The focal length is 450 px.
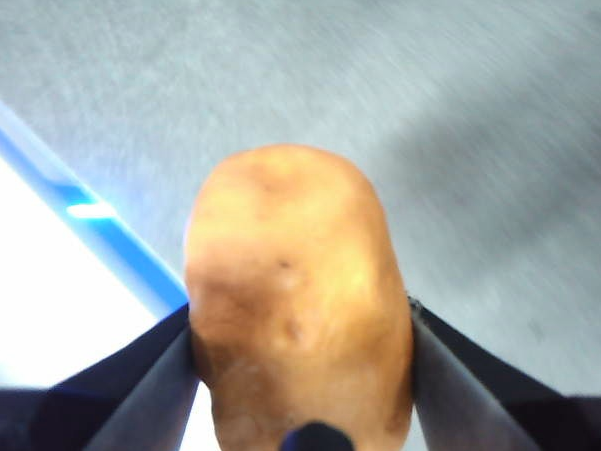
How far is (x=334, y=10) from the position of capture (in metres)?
0.227

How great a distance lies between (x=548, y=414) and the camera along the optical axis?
0.217 feet

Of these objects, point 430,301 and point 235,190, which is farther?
point 430,301

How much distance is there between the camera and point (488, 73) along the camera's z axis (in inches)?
8.85

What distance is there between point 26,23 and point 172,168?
109 mm

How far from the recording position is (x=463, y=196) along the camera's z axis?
23.7cm

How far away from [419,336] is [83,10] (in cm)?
24.0

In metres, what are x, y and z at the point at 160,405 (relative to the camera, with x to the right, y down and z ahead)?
(-0.028, 0.037, 0.093)

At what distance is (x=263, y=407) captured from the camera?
9.2cm

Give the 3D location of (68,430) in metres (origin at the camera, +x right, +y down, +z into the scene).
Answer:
(-0.032, 0.028, 0.063)

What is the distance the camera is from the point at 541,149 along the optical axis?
0.229 metres

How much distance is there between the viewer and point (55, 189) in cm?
26.2

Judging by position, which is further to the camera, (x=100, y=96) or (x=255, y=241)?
(x=100, y=96)

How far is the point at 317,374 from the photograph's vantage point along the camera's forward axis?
8.9cm

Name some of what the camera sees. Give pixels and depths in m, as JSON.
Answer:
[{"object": "potato", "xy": [298, 302], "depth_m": 0.089}]

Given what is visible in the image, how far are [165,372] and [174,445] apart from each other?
21 mm

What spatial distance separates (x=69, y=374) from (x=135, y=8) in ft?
0.710

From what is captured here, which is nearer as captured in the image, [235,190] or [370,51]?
[235,190]
